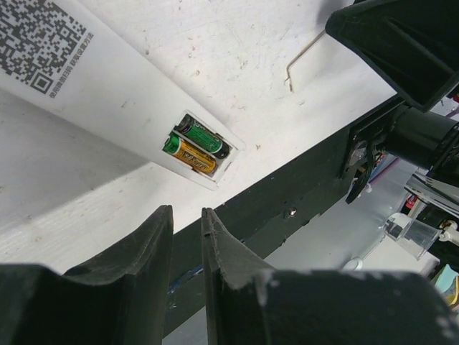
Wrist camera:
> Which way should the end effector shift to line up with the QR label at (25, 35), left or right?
left
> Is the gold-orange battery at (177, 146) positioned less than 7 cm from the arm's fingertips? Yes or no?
Yes.
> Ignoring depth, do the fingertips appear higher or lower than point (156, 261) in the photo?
Higher.
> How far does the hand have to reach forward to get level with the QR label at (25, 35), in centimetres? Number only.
0.7
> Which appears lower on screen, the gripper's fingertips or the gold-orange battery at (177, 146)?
The gripper's fingertips.
